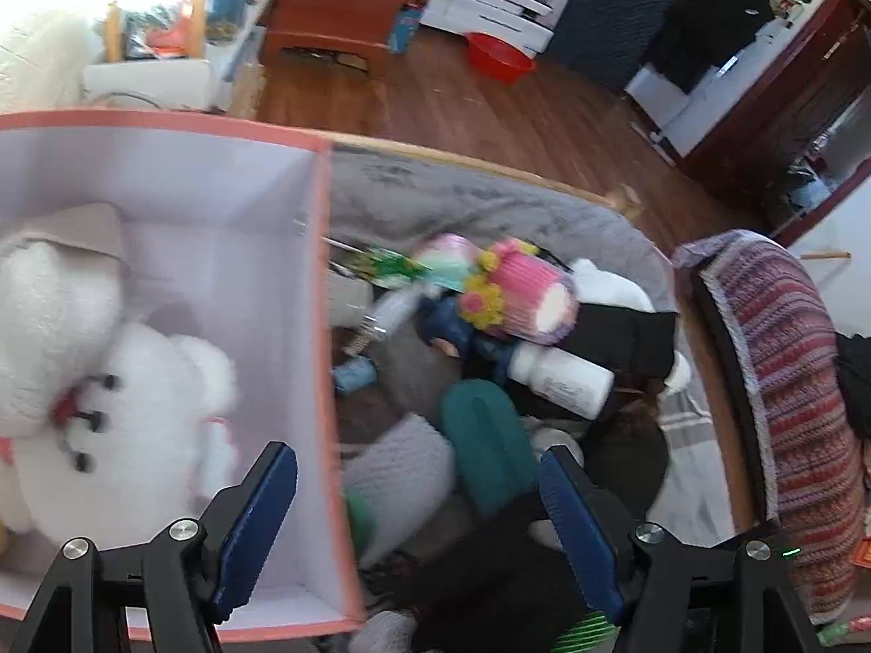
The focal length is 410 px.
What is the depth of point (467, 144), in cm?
125.3
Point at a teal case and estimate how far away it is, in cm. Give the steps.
Pixel: (483, 443)
Endpoints: (454, 454), (528, 432)
Apparent span = sqrt((528 - 454)^2 + (454 - 432)^2) = 77 px
Actual span: about 6.4 cm
Depth = focal length * actual span / apparent span = 410 * 6.4 / 77 = 34.1 cm
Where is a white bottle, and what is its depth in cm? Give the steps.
Pixel: (565, 380)
Endpoints: (548, 400), (569, 353)
Apparent span = sqrt((569 - 548)^2 + (400 - 353)^2) = 51 px
Actual span: about 4.1 cm
Depth = focal length * actual span / apparent span = 410 * 4.1 / 51 = 33.0 cm
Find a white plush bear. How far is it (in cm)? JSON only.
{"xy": [102, 410], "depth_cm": 16.1}
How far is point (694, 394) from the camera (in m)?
0.482
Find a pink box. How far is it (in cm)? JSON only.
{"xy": [321, 304], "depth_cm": 22.0}
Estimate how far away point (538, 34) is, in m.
1.724
